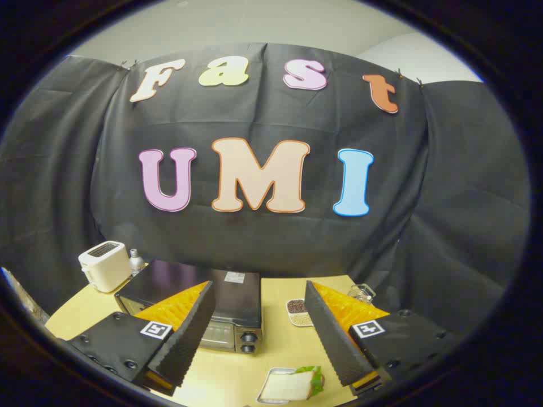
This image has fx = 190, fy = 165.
Could you estimate how far the black toaster oven at (220, 310) is from the camera? In millimetres, please. Answer: That's 310mm.
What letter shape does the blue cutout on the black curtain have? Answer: The blue cutout is shaped like a capital letter I.
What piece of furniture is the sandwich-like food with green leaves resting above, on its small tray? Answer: The tray of food is on a light yellow table.
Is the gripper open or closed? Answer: The gripper is open, with a wide gap between its two fingers.
